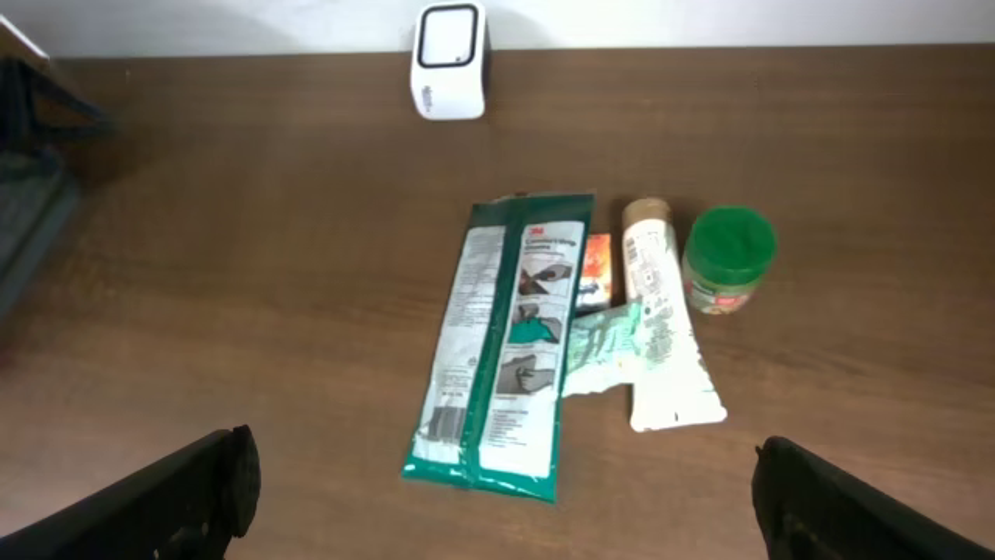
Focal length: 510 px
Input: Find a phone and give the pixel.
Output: I'd need a view that shows the phone, and this one doesn't.
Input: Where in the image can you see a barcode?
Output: x=448, y=422
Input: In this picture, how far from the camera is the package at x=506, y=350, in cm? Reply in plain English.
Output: The camera is 45.1 centimetres from the package at x=506, y=350.
